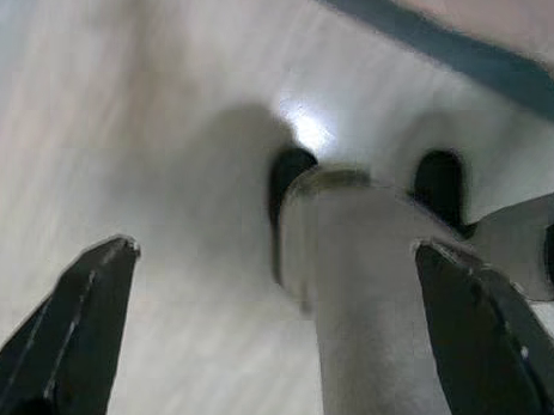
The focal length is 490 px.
Camera-to-spot at pixel (481, 354) range? Measure in mm.
85 millimeters
Does the spot at pixel (253, 16) lie beyond 1000 millimeters of the camera? (Y/N)
N
Find the difference in distance from the camera, the spot at pixel (78, 224) versus the spot at pixel (480, 325). Measure in mm.
528 millimeters
what is distance of the spot at pixel (194, 56) to the camera
Measure in mm.
598 millimeters
Estimate how far from the lens the spot at pixel (80, 164) is. Measure in mm.
605 millimeters
